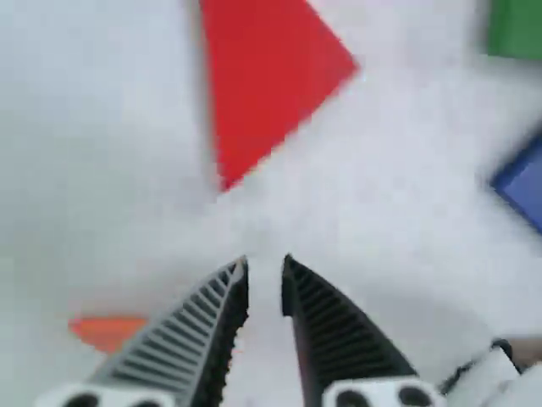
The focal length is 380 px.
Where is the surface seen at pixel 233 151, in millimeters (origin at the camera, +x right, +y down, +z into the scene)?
(-14, -20, 145)

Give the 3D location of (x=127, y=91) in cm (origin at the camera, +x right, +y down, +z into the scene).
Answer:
(-4.9, -3.8, 13.0)

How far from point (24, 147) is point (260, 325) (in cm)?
12.7

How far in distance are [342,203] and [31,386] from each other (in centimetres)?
18.0

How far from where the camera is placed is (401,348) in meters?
0.209

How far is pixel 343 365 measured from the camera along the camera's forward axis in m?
0.084

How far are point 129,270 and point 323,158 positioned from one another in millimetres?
95

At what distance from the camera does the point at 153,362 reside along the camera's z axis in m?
0.082

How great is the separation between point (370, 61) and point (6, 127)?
12.8 centimetres

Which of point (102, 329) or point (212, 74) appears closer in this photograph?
point (212, 74)

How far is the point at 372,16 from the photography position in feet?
0.428

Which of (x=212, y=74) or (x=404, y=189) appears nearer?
(x=212, y=74)

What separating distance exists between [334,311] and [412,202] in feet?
0.277

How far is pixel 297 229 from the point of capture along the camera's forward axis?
0.165 m

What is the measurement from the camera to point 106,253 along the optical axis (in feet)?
0.526

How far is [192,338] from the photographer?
9.0cm

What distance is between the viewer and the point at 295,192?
157 mm

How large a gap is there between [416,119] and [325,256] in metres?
0.070

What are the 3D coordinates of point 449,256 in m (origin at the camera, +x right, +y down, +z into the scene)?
(0.085, 0.025, 0.183)

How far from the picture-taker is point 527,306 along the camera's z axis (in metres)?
0.207

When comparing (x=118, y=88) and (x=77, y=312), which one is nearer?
(x=118, y=88)
